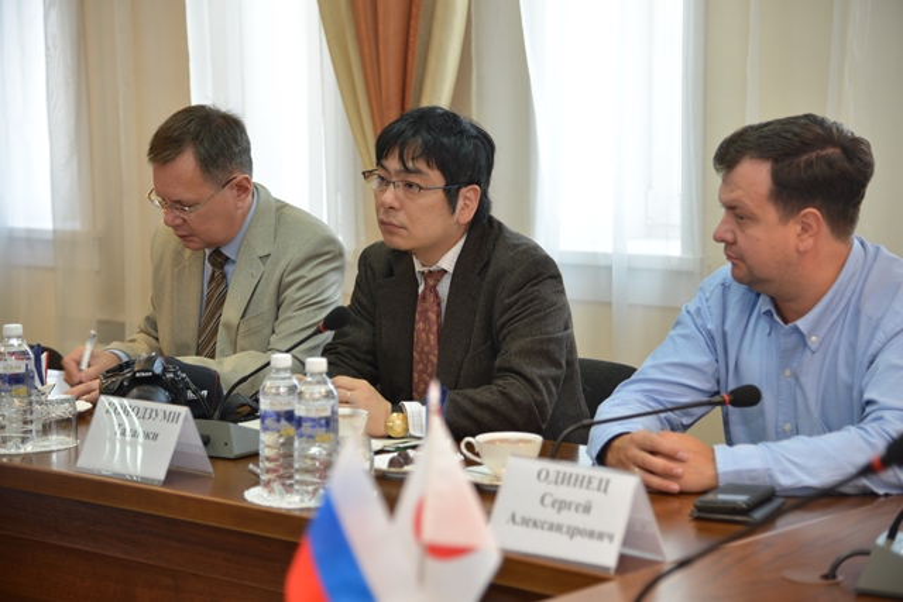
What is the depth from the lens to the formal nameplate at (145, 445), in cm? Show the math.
Edge pixels: (78, 455), (213, 474)
Physical size across the line of sight ≈ 21.2 cm
Apparent size = √((213 - 78)² + (474 - 455)²) = 136 px
Focal length ≈ 1950 px
Depth = focal length · physical size / apparent size = 1950 · 21.2 / 136 = 304.0 cm
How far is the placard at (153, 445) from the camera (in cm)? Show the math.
Edge pixels: (78, 455), (213, 474)
Physical size across the line of sight ≈ 21.2 cm
Apparent size = √((213 - 78)² + (474 - 455)²) = 136 px
Depth = focal length · physical size / apparent size = 1950 · 21.2 / 136 = 304.0 cm
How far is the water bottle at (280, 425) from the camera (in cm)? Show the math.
Edge pixels: (278, 353), (278, 496)
Physical size across the line of sight ≈ 21.2 cm
Apparent size = 496 - 353 = 143 px
Depth = focal length · physical size / apparent size = 1950 · 21.2 / 143 = 289.1 cm
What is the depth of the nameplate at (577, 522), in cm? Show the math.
Edge pixels: (490, 518), (664, 554)
Physical size across the line of sight ≈ 22.4 cm
Apparent size = √((664 - 490)² + (554 - 518)²) = 178 px
Depth = focal length · physical size / apparent size = 1950 · 22.4 / 178 = 245.4 cm
